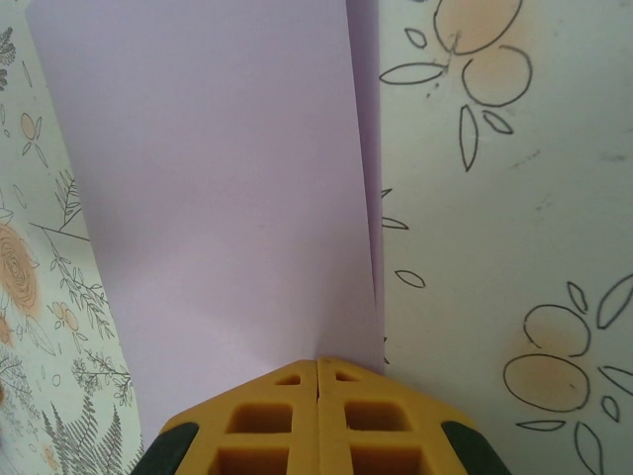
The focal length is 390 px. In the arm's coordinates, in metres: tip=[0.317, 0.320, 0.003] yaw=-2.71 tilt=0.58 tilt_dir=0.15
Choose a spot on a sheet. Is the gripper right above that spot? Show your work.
Sheet: at (209, 178)
Spot straight below the gripper: (320, 378)
Error right in the image ≈ -0.031 m
Error up in the image ≈ 0.046 m
Image right, in the arm's axes = (cos(yaw), sin(yaw)) = (cos(-2.71), sin(-2.71)) = (-0.908, -0.418)
Image up, in the arm's axes = (-sin(yaw), cos(yaw)) = (0.418, -0.908)
Move = error right · image right + error up · image up = -0.031 · (-0.908, -0.418) + 0.046 · (0.418, -0.908) = (0.047, -0.029) m
Goal = tip + move = (0.317, 0.320) + (0.047, -0.029) = (0.364, 0.291) m
Distance to move = √(0.047² + (-0.029)²) = 0.055 m
Lined up (within 0.02 m)? 0.055 ≥ 0.02, so no
